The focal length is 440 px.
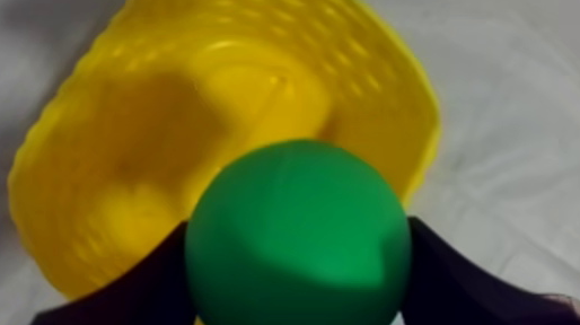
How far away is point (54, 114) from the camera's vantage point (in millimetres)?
208

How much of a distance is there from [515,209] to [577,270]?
12.7 cm

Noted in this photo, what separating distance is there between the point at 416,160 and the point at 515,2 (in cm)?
29.4

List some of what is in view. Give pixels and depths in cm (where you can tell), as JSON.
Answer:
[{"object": "pear", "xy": [298, 239]}, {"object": "basket", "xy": [134, 157], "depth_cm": 31.5}]

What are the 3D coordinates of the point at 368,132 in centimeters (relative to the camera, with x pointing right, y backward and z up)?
(5.6, -31.1, 2.1)

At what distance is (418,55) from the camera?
1.242 ft

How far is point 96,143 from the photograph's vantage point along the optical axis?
26.5 cm

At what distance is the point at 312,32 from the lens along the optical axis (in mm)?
300

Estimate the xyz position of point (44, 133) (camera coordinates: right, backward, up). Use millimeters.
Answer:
(-131, -206, 14)

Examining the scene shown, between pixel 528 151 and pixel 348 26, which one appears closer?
pixel 348 26

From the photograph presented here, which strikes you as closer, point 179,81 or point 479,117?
point 179,81

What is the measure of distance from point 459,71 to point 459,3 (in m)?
0.074

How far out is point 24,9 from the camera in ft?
1.000

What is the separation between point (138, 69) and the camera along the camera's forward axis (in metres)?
0.279

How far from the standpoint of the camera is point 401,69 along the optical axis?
261 mm

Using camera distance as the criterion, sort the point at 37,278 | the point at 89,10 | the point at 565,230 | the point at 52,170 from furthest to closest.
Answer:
1. the point at 565,230
2. the point at 89,10
3. the point at 37,278
4. the point at 52,170

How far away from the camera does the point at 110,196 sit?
288 millimetres

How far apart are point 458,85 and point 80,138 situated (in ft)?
1.064
